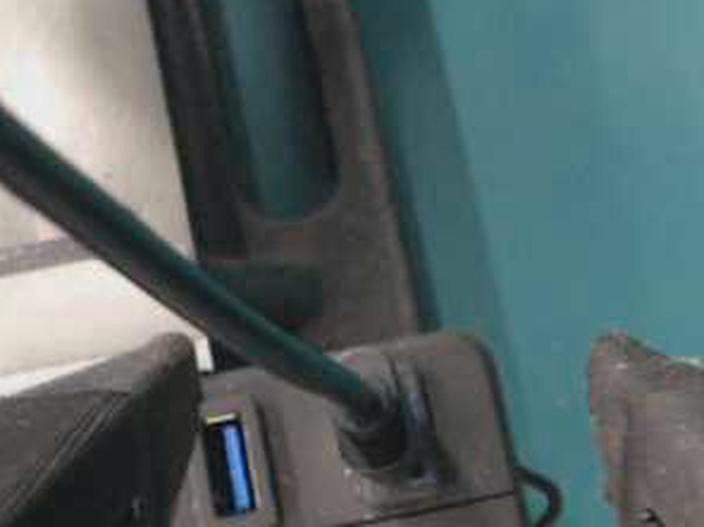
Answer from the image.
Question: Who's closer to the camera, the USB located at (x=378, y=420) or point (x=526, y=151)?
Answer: The USB located at (x=378, y=420).

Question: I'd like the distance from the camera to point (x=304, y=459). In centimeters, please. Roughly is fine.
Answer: ~19cm.

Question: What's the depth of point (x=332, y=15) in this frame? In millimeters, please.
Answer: ~257mm.

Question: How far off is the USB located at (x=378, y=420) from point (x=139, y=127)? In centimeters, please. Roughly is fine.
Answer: ~9cm.

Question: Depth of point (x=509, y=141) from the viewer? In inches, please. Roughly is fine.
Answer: ~10in.

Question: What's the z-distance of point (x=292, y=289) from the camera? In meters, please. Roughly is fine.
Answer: ~0.24m.

